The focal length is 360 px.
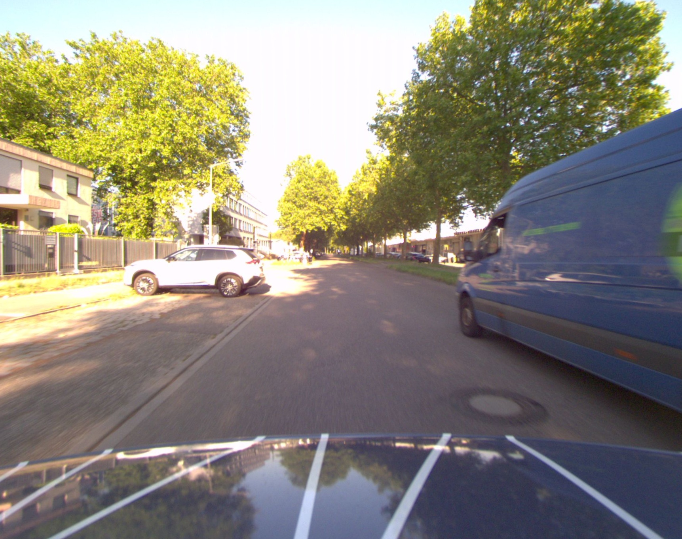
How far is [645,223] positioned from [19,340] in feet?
29.6

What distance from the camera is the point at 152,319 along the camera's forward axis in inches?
331

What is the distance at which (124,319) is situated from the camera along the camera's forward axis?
8.33 meters

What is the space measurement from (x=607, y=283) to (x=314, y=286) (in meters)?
14.0

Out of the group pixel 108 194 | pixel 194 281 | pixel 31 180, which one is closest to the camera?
pixel 194 281

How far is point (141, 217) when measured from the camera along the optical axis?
30.6 m

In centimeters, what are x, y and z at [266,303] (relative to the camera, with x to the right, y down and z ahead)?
(-242, 106, 1150)

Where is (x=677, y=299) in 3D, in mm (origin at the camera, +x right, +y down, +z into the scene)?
(2292, 204, 2595)

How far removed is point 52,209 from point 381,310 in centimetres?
2027

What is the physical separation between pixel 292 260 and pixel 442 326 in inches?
1402

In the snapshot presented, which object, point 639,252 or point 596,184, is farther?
point 596,184

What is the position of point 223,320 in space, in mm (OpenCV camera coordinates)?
(-2827, 1205, 8450)

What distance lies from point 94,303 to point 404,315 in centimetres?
882

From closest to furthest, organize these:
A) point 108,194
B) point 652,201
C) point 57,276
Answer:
point 652,201 → point 57,276 → point 108,194

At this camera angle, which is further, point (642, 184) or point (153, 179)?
point (153, 179)

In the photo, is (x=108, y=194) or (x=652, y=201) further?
(x=108, y=194)

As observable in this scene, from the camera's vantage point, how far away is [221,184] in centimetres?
2874

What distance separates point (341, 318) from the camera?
8997mm

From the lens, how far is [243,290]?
11627 millimetres

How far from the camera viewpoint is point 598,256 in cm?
337

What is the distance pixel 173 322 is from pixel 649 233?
8298 mm

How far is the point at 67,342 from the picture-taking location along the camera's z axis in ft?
20.6

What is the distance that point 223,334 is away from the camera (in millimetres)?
7305
